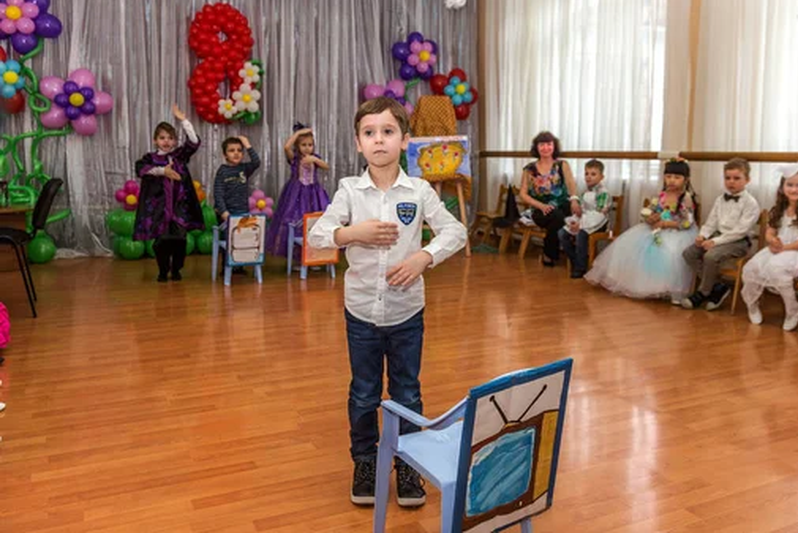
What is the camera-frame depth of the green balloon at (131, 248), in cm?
710.9
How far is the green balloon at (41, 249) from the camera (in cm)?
683.6
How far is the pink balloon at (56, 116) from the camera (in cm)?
689.8
